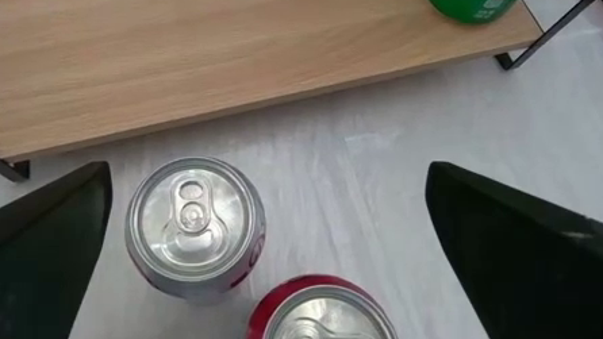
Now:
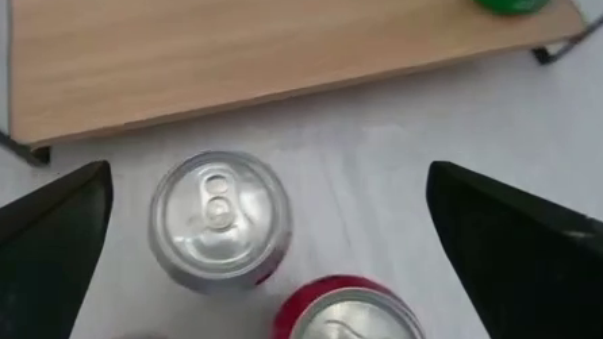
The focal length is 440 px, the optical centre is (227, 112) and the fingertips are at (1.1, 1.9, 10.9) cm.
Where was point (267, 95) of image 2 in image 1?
[243, 104]
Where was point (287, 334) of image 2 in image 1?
[260, 332]
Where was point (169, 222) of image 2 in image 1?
[145, 227]
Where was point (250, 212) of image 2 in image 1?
[224, 216]
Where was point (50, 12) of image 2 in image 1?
[29, 28]
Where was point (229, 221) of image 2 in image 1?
[203, 225]
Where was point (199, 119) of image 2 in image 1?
[177, 129]
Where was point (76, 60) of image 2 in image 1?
[55, 74]
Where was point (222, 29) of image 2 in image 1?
[199, 41]
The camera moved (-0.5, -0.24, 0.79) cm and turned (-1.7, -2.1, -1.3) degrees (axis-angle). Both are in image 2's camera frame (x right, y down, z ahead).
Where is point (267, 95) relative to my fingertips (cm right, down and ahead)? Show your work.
Match in image 1: (243, 104)
Lens distortion: small
Without the rotation = (243, 104) rotated by (1.7, 2.1, 1.3) degrees = (260, 91)
Shift in x = 260 - 267 = -7 px, too small to triangulate
Estimated depth ~ 28.1 cm
Right of the camera = (x - centre x) * depth / focal length = (267 - 227) * 28.1 / 440 = 2.6 cm
Down from the camera = (y - centre y) * depth / focal length = (95 - 112) * 28.1 / 440 = -1.1 cm
Offset = (right, down, depth) - fingertips = (2.6, -1.1, 28.1) - (1.1, 1.9, 10.9) = (1.5, -3.0, 17.2) cm
Would the fingertips close on that exact spot? no
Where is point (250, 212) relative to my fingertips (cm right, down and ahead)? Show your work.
Match in image 1: (224, 216)
Lens distortion: small
Without the rotation = (224, 216) rotated by (1.7, 2.1, 1.3) degrees = (238, 202)
Shift in x = 238 - 250 = -12 px
Pixels from centre = 238 - 227 = 11 px
Depth = (focal length * move right - pixels from centre * move ahead) / shift = (440 * (-0.5) - 11 * 0.79) / (-12) = (-220 - 8.69) / (-12) = -228.69 / (-12) = 19.1 cm
Right of the camera = (x - centre x) * depth / focal length = (250 - 227) * 19.1 / 440 = 1.0 cm
Down from the camera = (y - centre y) * depth / focal length = (212 - 112) * 19.1 / 440 = 4.3 cm
Offset = (right, down, depth) - fingertips = (1.0, 4.3, 19.1) - (1.1, 1.9, 10.9) = (-0.1, 2.4, 8.2) cm
Would the fingertips close on that exact spot? no
